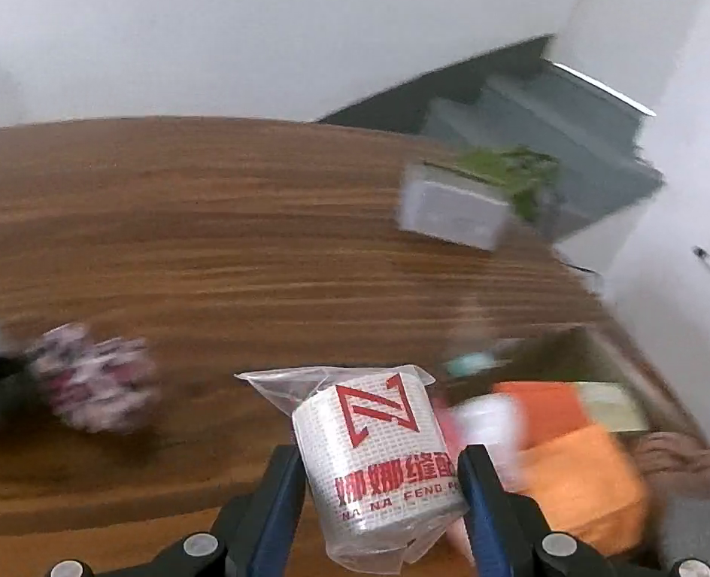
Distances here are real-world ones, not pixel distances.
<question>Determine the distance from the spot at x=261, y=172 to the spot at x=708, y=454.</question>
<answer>~512mm</answer>
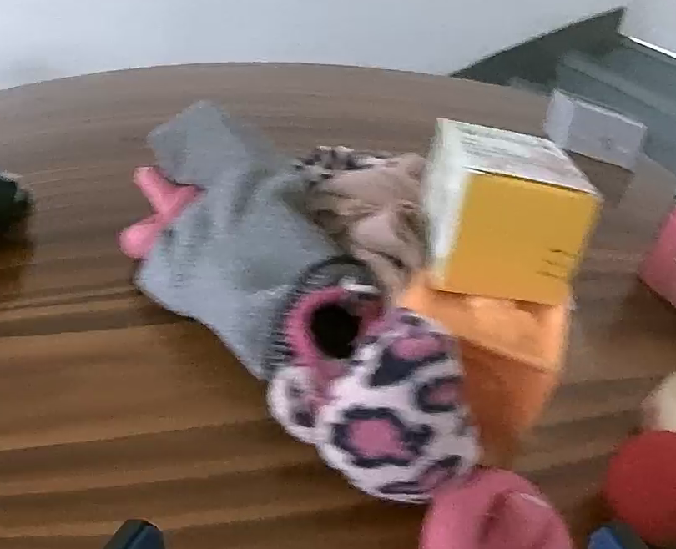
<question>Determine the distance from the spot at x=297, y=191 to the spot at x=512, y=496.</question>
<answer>~142mm</answer>
